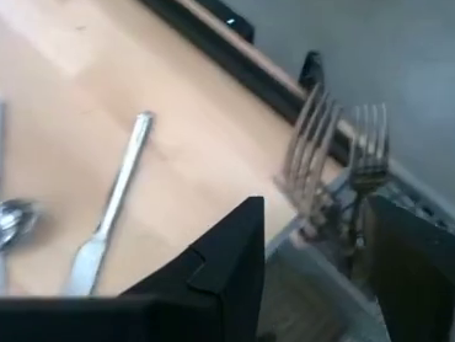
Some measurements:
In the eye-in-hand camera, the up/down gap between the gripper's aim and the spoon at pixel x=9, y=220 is ten centimetres down.
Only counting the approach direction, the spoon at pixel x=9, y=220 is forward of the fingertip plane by sixteen centimetres.
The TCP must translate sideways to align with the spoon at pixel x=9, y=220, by twenty-one centimetres to the left.
